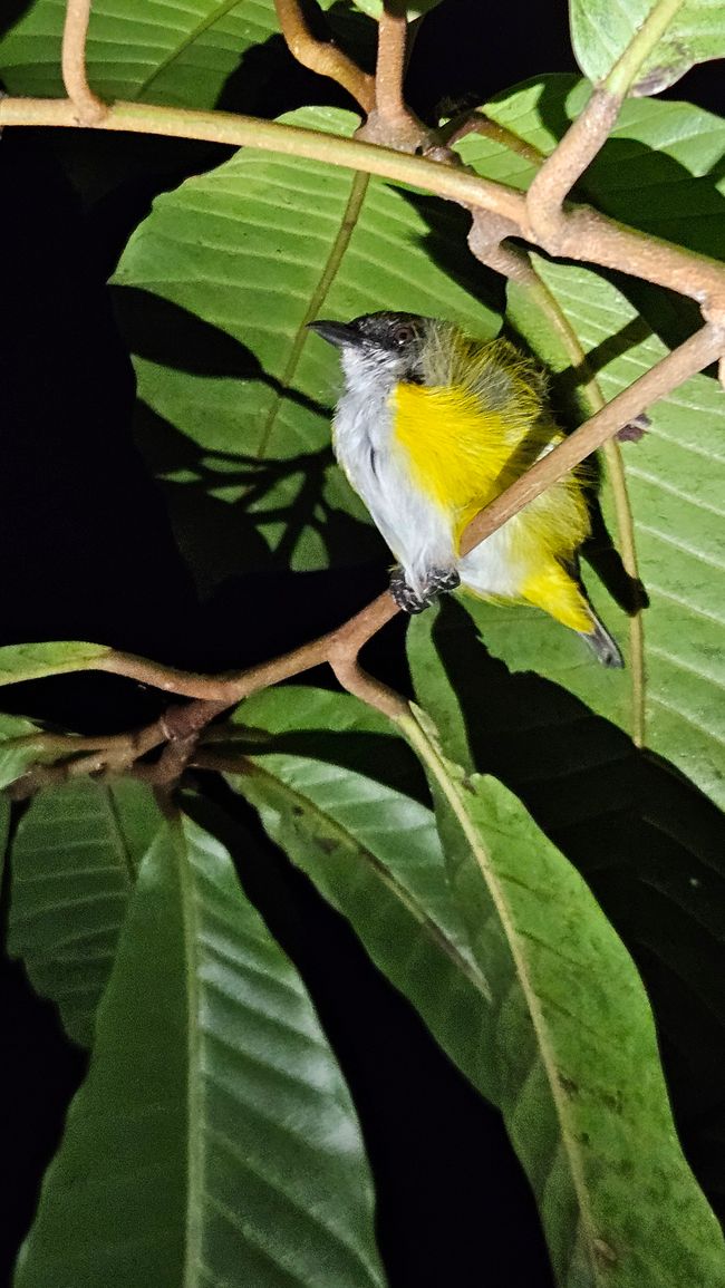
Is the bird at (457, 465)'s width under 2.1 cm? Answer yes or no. no
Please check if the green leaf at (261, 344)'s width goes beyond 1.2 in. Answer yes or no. yes
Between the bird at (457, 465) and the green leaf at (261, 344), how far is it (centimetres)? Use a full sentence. From the green leaf at (261, 344) to the bird at (457, 465) it is 4.9 cm.
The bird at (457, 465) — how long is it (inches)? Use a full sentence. The maximum extent of the bird at (457, 465) is roughly 3.3 in.
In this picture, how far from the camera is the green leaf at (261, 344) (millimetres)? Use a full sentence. From the viewpoint of this photo, the green leaf at (261, 344) is 322 mm away.
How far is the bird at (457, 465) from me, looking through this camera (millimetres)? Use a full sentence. The camera sees the bird at (457, 465) at a depth of 348 mm.
